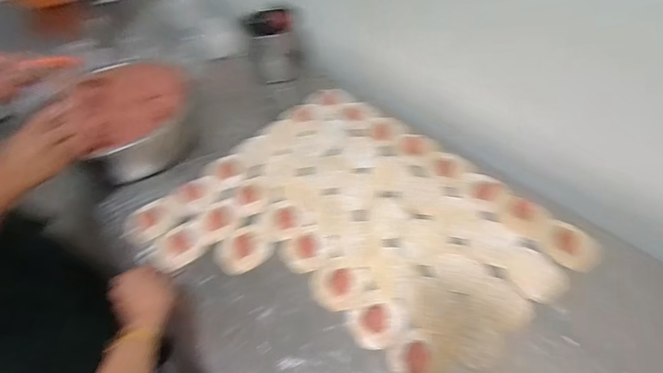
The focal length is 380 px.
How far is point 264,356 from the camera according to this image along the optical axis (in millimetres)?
539

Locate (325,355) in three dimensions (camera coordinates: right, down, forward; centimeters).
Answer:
(-0.9, 23.9, 54.2)

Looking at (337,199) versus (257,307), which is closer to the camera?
(257,307)

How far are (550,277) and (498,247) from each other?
87mm

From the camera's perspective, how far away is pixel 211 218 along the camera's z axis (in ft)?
2.253

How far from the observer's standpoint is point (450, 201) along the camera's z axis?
0.693 m

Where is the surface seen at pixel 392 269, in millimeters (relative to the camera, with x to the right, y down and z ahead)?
(98, 132, 612)

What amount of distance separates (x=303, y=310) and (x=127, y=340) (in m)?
0.240

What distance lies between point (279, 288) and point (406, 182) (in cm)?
30.4

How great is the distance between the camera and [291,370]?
53.0 cm

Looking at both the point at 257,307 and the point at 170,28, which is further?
the point at 170,28

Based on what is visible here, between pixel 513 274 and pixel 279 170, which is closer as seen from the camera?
pixel 513 274

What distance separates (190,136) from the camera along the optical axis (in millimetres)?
785

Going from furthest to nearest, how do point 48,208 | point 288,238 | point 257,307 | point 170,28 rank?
point 170,28 > point 48,208 > point 288,238 > point 257,307

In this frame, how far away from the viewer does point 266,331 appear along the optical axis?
561 millimetres

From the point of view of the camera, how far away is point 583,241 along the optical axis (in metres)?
0.626

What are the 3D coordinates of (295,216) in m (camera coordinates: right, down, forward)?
(-0.065, 0.054, 0.690)

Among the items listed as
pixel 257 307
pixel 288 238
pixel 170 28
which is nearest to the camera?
pixel 257 307

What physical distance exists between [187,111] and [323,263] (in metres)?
0.419

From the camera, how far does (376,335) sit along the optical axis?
55.3 centimetres

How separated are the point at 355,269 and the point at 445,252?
152 mm

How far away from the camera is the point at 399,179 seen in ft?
2.393

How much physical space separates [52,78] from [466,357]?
84.8 cm
